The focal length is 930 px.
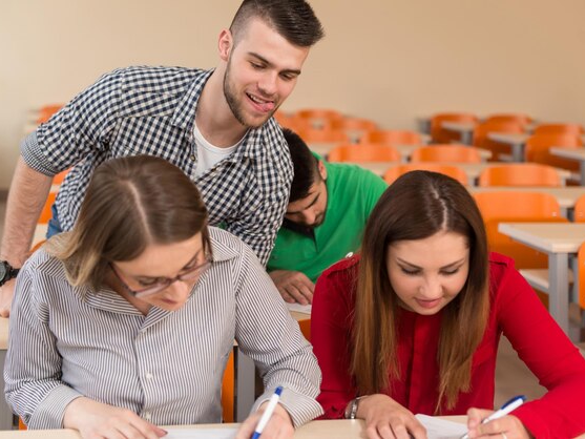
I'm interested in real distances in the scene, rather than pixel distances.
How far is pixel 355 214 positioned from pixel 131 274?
5.27 ft

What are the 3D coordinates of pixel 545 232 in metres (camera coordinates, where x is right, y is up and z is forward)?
(0.92, -0.05, 3.38)

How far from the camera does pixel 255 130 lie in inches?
93.6

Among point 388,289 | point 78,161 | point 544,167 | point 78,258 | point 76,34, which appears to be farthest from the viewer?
point 76,34

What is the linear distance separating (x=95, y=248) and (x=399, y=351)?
0.77m

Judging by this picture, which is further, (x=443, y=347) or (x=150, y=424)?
(x=443, y=347)

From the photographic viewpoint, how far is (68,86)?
923cm

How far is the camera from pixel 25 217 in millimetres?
2353

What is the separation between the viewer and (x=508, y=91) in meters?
10.1

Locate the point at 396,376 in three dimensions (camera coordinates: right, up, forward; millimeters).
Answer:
(222, -335, 1984)

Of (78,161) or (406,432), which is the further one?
(78,161)

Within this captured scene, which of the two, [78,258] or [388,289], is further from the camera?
[388,289]

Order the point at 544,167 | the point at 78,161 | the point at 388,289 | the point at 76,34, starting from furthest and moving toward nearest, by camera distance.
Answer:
the point at 76,34 → the point at 544,167 → the point at 78,161 → the point at 388,289

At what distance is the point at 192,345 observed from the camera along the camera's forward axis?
1.74 m

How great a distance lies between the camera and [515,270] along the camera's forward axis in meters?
1.97

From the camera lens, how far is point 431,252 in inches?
71.0

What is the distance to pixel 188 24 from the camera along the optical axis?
925 centimetres

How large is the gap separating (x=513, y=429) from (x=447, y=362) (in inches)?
11.9

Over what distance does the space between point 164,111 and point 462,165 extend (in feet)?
11.7

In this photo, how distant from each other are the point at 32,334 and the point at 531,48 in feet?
29.8

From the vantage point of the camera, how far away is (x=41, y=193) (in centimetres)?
235

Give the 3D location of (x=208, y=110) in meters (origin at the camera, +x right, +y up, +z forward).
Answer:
(-0.21, 0.27, 2.35)

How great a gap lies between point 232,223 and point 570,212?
2.55 m
